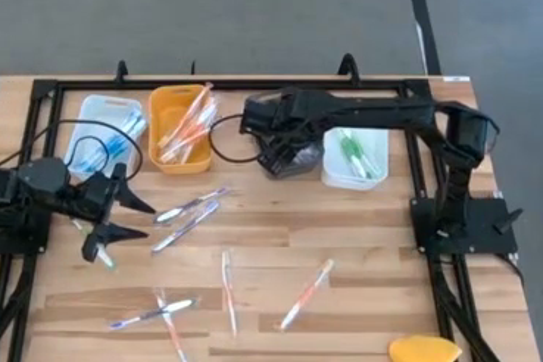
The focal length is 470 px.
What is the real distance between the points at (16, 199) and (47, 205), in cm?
5.1
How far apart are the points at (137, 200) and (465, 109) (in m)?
0.567
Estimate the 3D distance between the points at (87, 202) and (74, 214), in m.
0.066
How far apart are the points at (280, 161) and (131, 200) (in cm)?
30.4
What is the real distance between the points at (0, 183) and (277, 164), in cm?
51.1
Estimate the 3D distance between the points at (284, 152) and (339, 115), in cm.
23.4
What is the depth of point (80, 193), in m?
0.821
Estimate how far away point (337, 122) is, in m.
0.765
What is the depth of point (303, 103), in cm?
77.6
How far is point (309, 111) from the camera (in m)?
0.765
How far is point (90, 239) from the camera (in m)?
0.781
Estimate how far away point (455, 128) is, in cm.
70.6
